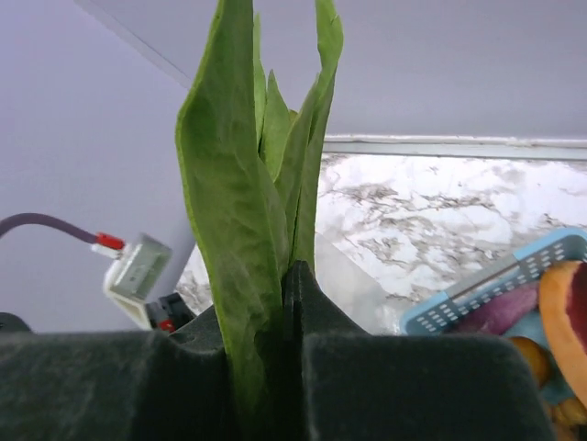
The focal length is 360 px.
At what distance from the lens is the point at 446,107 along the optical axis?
1.729 feet

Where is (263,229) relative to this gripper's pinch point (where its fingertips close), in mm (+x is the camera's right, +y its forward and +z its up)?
(0, -70, 17)

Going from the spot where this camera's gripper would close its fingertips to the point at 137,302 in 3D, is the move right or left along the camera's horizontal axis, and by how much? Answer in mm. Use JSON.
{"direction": "left", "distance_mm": 101}

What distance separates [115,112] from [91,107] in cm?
4.2

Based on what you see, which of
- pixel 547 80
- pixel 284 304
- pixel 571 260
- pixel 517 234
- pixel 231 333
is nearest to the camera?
pixel 231 333

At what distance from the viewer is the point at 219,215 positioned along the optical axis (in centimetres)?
7.0

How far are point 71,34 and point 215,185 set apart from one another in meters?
0.73

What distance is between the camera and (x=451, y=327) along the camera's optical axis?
1.419ft

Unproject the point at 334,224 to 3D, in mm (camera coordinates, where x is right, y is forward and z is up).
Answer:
(68, 631, -4)

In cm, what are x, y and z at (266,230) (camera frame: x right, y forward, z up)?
(-0.6, 8.0, -0.2)

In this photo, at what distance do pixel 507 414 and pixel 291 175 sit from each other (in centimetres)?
9.7

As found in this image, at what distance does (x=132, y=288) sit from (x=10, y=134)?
0.52 meters

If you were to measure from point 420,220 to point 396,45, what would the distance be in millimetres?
246

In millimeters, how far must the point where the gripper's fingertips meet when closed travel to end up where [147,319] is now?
151

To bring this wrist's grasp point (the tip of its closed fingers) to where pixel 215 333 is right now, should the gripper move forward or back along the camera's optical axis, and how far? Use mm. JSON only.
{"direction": "back", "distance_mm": 74}

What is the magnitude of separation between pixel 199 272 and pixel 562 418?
2.107 ft

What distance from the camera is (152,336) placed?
3.5 centimetres

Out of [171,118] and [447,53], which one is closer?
[447,53]

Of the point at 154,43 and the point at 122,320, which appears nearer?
the point at 154,43

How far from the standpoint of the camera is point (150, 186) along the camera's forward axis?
761 millimetres

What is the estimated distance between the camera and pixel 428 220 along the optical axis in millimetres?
537

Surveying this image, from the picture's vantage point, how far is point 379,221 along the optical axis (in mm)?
583

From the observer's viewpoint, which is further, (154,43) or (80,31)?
(154,43)

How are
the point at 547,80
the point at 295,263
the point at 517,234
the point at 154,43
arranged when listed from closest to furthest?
the point at 295,263
the point at 547,80
the point at 517,234
the point at 154,43

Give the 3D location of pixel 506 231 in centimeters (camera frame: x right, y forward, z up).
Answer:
(27.7, 46.8, -1.3)

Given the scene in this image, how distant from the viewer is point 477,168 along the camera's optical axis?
1.730 feet

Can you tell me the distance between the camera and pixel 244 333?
0.07 meters
